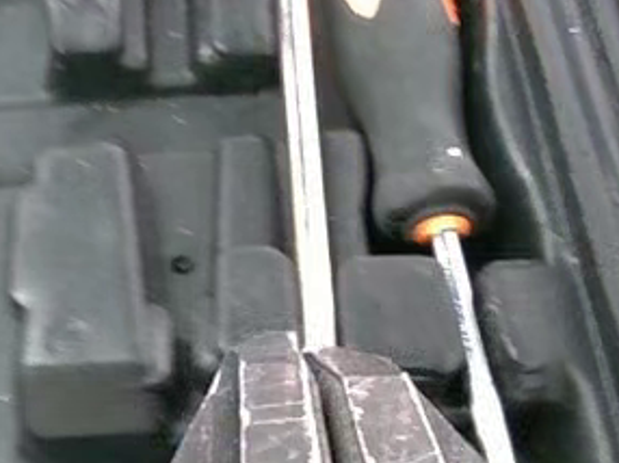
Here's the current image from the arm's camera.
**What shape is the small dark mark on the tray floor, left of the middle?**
Small and round

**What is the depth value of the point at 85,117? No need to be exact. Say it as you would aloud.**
Sixteen centimetres.

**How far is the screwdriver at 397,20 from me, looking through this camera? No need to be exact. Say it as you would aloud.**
Sixteen centimetres.

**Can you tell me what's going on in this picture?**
A gripper's scuffed dark jaws are at a thin shiny rod above a dark molded tray, with a black-and-orange-handled screwdriver lying to the right.

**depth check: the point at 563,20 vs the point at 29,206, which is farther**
The point at 563,20.

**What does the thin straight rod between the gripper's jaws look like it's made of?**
It looks like it's made of shiny metal.

